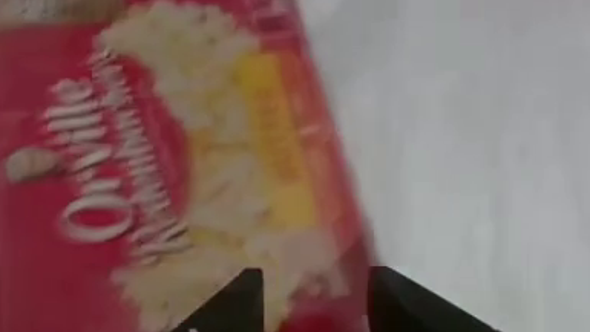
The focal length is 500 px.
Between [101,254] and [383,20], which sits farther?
[383,20]

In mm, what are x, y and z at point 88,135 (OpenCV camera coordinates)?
(-60, -9, 140)

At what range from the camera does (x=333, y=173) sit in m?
0.15

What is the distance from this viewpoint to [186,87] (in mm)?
153

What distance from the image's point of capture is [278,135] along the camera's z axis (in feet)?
0.49

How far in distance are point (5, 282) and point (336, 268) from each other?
0.08m

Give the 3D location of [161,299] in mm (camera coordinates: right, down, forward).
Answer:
(-34, 34, 121)

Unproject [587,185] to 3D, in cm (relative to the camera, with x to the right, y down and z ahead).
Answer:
(9.9, 0.7, 17.3)

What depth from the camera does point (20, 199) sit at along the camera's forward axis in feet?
0.42

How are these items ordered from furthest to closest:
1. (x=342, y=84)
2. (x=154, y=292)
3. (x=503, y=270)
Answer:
(x=342, y=84)
(x=503, y=270)
(x=154, y=292)

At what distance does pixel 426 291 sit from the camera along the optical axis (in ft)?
0.30

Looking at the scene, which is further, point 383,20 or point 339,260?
point 383,20

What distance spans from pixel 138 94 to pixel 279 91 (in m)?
0.04

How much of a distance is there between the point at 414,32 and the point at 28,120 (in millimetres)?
140

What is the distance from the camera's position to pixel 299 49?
168 mm

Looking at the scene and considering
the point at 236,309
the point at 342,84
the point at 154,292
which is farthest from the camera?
the point at 342,84

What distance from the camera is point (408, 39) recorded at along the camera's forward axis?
19.4cm

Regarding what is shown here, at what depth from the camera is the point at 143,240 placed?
0.419ft

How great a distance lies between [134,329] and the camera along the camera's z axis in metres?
0.12

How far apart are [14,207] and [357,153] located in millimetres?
104

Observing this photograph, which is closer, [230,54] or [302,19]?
[230,54]

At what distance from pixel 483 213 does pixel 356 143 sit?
0.05m

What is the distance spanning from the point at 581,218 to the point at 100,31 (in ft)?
0.55
